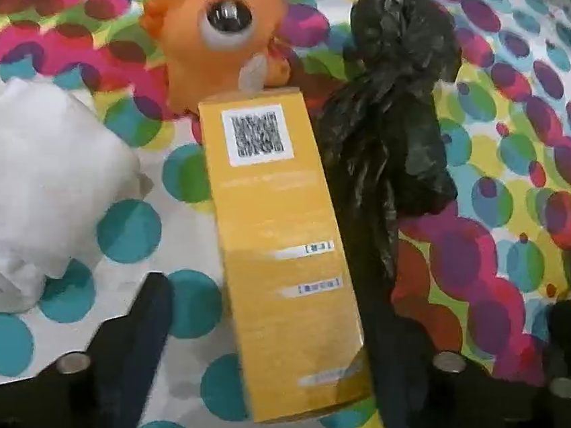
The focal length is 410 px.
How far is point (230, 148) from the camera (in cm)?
10.9
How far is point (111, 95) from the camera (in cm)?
16.7
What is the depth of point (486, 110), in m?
0.189
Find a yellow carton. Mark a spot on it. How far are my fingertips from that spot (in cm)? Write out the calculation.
Where the fingertips would meet: at (262, 284), depth ≈ 13.1 cm
Yellow carton: at (285, 259), depth ≈ 9.9 cm
Ahead = object depth - fingertip depth = 9.9 - 13.1 = -3.2 cm
Right of the fingertips ≈ 0.6 cm
Down from the fingertips ≈ -1.5 cm
Total distance = sqrt(ahead^2 + right^2 + down^2) = sqrt((-3.2)^2 + 0.6^2 + (-1.5)^2) = 3.6 cm
